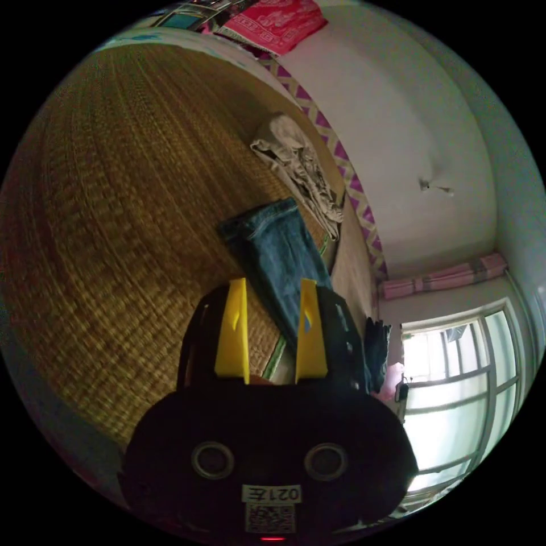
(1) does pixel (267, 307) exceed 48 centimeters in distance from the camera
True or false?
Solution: false
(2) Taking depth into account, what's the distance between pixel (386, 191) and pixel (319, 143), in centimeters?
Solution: 122.5 centimeters
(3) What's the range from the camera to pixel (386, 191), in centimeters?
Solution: 177.2 centimeters
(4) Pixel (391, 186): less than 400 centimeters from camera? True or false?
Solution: true
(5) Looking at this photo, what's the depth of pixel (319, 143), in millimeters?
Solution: 1290 millimeters
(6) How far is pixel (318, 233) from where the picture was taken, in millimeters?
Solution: 579 millimeters
